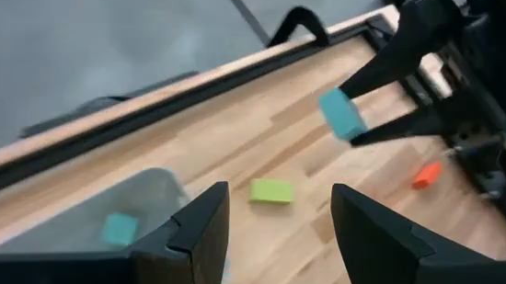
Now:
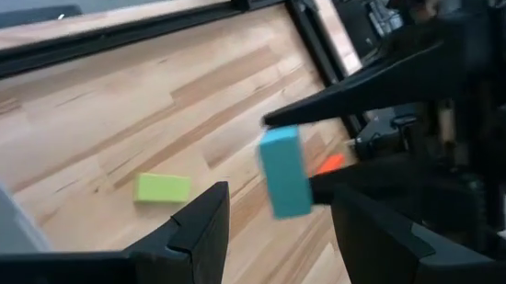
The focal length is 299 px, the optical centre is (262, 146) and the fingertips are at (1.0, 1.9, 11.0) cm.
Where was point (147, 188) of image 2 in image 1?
[259, 191]
